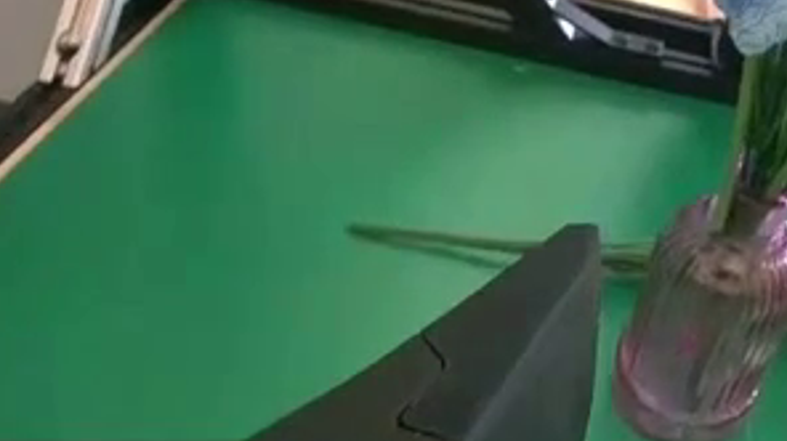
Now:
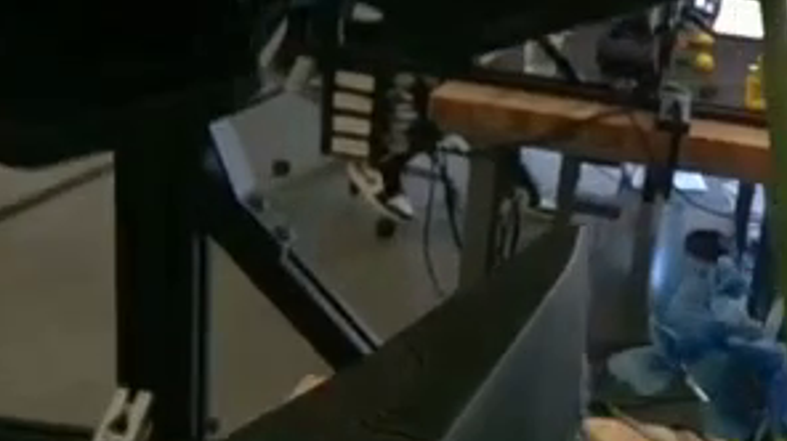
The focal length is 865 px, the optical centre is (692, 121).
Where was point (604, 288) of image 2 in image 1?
out of view
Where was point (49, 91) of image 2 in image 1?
out of view
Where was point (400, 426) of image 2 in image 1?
on the gripper
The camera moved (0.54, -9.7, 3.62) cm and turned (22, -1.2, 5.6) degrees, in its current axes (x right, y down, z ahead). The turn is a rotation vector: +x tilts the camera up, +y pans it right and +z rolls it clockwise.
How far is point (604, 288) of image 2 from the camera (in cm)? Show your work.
Match in image 1: out of view, so can't triangulate
Estimated depth ≈ 249.7 cm
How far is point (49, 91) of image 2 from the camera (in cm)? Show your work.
Match in image 1: out of view, so can't triangulate
Estimated depth ≈ 12.2 cm
